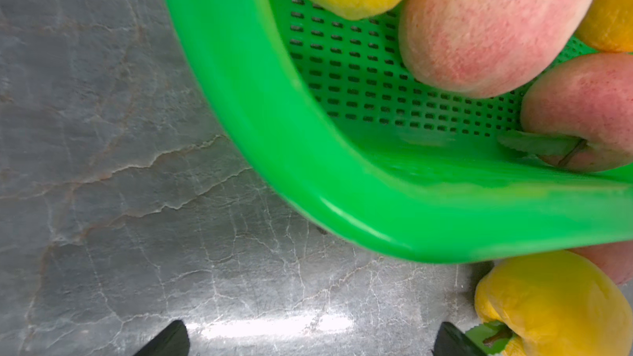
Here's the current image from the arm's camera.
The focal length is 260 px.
Q1. Imagine arms parked at each side of the frame. Which arm, right or left, would need to stretch more to reach the small brown stem at 504,334?
A: right
B: left
A1. B

Q2. If the small brown stem at 504,334 switched sides relative to the gripper, would it end up on the camera's right?
A: no
B: yes
A2. A

